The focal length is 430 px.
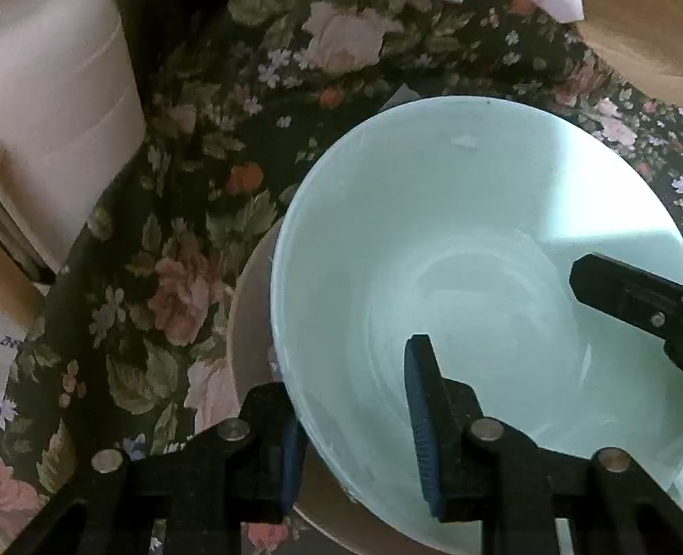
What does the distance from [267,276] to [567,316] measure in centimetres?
11.4

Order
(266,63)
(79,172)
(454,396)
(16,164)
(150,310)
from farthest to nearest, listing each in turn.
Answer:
(266,63), (150,310), (79,172), (16,164), (454,396)

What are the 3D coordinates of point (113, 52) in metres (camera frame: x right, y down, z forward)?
(-0.086, -0.081, 0.124)

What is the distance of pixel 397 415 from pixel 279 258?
65mm

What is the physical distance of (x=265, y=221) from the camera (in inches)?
8.76

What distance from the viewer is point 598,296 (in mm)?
125

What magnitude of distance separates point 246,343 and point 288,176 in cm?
13.4

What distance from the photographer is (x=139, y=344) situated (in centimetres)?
18.3

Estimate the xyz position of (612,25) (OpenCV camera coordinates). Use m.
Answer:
(0.286, -0.262, 0.319)

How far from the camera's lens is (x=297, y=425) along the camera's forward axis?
0.292 feet

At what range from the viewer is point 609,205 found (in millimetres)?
140

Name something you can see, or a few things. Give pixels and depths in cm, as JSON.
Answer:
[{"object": "pink mug", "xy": [38, 115], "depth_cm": 10.8}, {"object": "beige bowl", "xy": [251, 320], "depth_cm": 13.8}, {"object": "pale green bowl", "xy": [471, 280], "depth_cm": 15.7}]

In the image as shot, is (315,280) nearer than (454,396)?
No

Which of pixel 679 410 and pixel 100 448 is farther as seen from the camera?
pixel 100 448

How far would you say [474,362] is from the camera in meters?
0.144

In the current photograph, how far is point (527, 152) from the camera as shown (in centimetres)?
14.8

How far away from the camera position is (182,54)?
229 mm

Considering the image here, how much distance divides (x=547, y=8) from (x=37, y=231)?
0.379 meters
